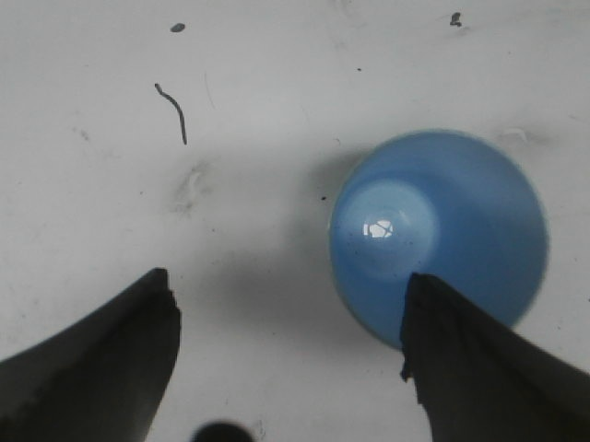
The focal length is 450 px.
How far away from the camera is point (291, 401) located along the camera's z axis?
0.231 metres

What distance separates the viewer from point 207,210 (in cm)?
23.6

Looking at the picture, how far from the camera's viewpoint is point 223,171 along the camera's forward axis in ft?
0.778

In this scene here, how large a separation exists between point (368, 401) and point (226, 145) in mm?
150

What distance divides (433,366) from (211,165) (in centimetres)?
16.4

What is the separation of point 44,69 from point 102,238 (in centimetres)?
9.4

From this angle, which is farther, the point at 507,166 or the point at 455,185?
the point at 455,185

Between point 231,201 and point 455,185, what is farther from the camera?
point 231,201

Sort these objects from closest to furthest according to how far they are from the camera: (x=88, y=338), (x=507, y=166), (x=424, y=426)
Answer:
(x=88, y=338) → (x=507, y=166) → (x=424, y=426)

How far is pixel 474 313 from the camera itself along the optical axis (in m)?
0.093

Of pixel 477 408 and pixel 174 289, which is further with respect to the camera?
pixel 174 289

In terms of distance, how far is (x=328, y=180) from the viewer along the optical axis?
0.779ft

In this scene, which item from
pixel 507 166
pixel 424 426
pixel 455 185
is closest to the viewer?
pixel 507 166

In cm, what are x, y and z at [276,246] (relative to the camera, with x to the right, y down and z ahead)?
(-1.0, 2.4, 23.5)

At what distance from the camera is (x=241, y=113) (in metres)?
0.239

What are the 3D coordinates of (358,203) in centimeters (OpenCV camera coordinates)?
(3.2, 0.1, 23.4)

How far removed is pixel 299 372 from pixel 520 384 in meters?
0.174

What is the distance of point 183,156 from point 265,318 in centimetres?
9.5

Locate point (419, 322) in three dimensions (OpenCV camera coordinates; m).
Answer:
(0.030, 0.030, 0.111)

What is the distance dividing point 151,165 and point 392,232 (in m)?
0.130

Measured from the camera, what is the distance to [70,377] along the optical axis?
7.2 cm

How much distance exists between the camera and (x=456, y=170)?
0.186 meters

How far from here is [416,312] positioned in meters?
0.114
